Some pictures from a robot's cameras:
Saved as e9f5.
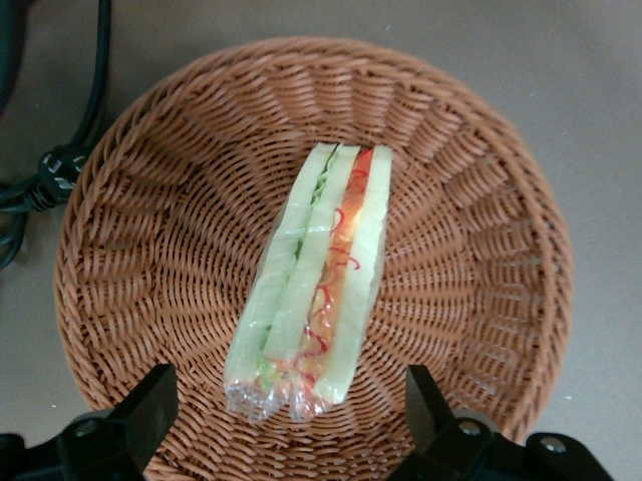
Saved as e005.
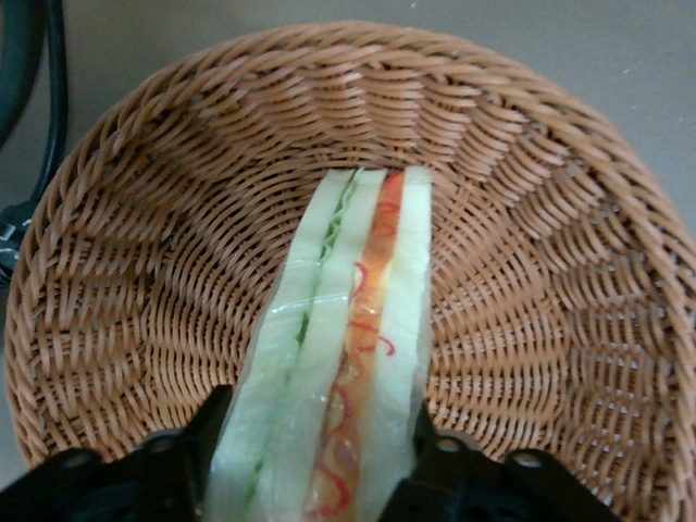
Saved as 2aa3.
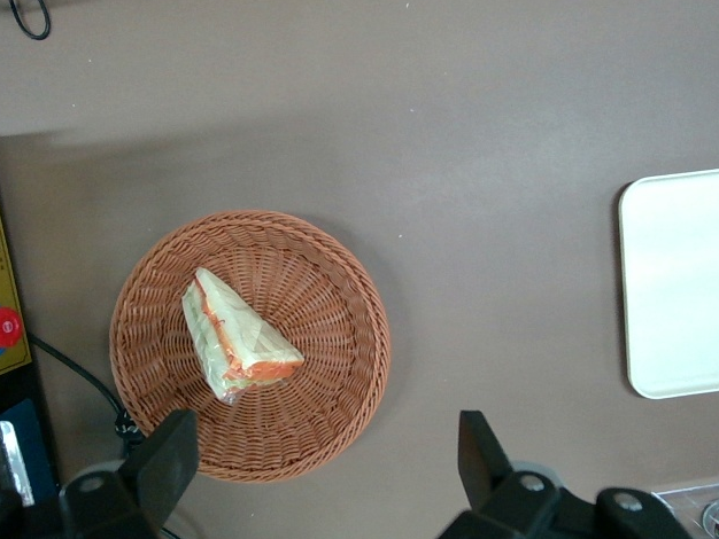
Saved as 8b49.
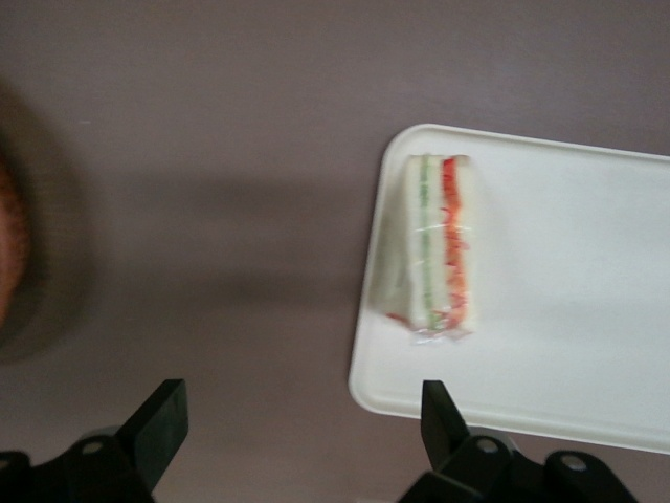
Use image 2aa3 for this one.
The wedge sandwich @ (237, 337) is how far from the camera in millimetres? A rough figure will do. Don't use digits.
Four hundred seven millimetres
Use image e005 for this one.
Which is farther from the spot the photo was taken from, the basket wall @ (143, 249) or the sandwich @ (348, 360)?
The basket wall
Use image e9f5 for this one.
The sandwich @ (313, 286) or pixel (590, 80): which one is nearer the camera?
The sandwich @ (313, 286)
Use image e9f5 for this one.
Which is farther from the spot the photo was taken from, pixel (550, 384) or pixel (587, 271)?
Pixel (587, 271)
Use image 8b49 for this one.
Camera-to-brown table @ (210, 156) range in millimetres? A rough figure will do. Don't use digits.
Three hundred forty-three millimetres
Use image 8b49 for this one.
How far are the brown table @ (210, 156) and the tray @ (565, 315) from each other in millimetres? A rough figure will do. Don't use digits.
Three hundred forty-one millimetres
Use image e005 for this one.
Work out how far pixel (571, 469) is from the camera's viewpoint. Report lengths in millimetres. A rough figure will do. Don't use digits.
One hundred ninety-three millimetres
